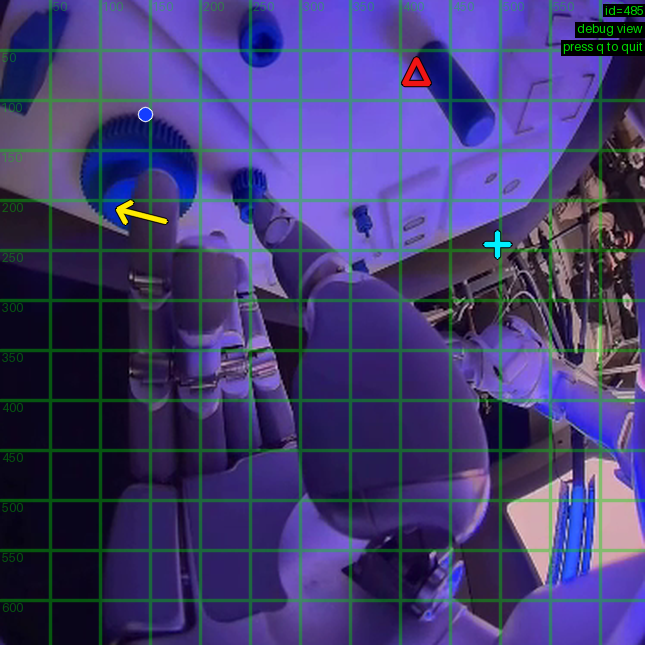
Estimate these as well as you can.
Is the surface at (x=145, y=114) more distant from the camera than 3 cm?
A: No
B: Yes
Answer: B: Yes
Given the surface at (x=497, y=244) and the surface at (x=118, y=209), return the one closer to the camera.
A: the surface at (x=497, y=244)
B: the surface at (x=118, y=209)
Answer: B: the surface at (x=118, y=209)
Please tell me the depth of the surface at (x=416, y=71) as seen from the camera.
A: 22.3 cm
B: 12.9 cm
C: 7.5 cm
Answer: C: 7.5 cm
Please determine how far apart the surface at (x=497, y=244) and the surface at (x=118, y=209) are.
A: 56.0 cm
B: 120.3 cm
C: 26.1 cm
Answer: A: 56.0 cm
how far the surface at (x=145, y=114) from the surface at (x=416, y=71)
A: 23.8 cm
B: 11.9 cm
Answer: B: 11.9 cm
